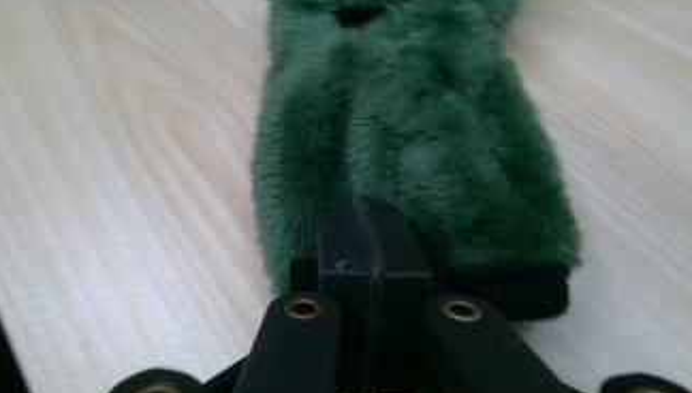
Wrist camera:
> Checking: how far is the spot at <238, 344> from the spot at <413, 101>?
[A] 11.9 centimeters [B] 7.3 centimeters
B
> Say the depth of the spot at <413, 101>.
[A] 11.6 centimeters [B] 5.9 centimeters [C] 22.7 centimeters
A
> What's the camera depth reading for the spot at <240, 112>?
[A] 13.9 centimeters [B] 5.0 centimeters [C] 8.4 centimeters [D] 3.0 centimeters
A
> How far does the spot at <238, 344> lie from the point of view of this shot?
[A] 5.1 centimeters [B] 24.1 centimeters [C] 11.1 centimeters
C
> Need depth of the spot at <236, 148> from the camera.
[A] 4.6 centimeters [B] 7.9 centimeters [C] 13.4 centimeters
C
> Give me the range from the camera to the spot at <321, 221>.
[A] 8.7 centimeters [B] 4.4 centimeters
A
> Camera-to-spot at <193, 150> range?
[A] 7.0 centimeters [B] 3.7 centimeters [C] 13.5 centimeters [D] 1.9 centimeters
C
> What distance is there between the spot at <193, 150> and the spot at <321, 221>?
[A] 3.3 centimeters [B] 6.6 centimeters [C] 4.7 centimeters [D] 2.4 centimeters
B
